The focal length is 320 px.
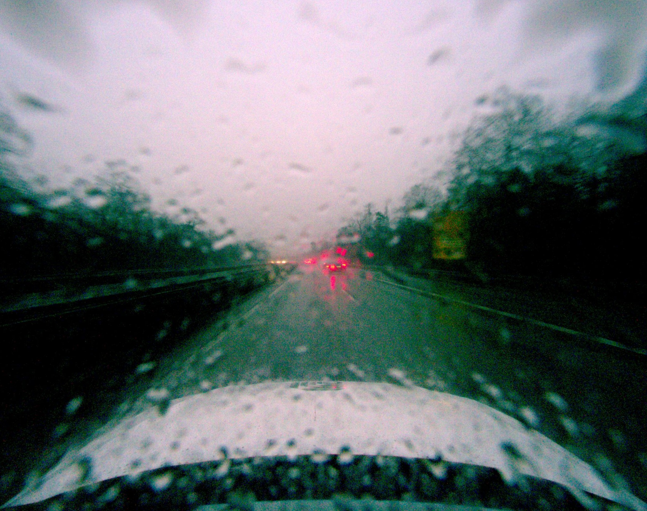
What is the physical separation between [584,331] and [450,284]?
20.6m

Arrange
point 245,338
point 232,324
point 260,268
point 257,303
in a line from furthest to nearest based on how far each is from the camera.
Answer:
point 260,268 > point 257,303 > point 232,324 > point 245,338

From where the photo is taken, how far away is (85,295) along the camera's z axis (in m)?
5.60

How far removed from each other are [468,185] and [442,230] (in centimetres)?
409

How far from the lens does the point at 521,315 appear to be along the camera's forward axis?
8.65 m

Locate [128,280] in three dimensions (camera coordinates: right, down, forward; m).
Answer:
(-4.21, 0.53, 6.75)

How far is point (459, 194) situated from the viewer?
26.6m

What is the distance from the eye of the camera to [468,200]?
1039 inches

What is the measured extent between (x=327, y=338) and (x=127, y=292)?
14.9ft

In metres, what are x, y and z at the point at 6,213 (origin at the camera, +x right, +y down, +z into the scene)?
(-30.86, -4.00, 30.06)

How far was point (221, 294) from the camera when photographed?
1072 centimetres

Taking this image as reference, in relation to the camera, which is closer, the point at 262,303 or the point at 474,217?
the point at 262,303

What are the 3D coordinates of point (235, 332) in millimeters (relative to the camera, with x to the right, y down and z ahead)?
(-1986, 1689, 7058)

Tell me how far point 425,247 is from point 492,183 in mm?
6920

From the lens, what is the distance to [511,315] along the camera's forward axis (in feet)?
28.9

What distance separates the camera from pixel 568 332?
689 cm

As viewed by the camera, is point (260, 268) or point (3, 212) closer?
point (260, 268)

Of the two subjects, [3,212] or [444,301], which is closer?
[444,301]

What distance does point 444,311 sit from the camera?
2666 centimetres

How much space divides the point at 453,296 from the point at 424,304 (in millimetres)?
2371

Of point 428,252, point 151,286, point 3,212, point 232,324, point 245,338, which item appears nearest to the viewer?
point 245,338

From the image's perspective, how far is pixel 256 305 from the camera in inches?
430

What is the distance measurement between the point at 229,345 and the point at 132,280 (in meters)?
2.95
